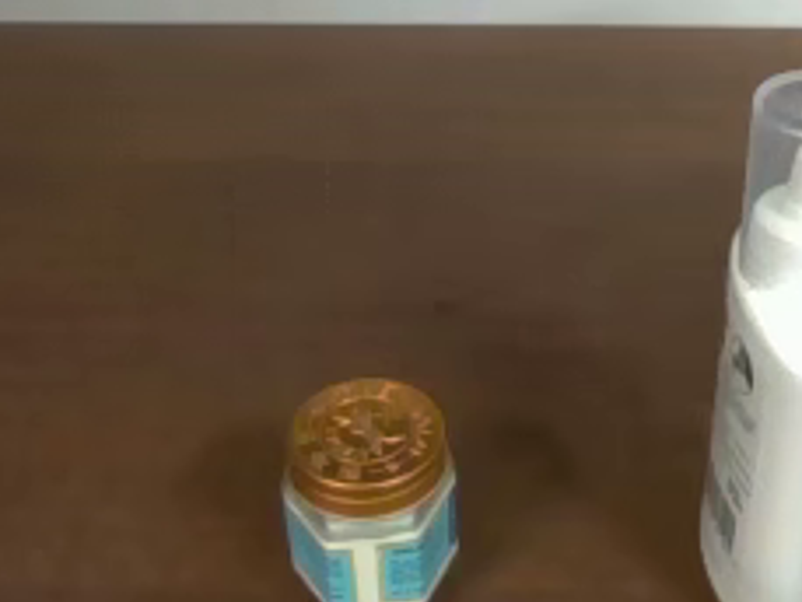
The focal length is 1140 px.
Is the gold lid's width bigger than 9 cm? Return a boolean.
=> False
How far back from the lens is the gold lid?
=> 27 cm
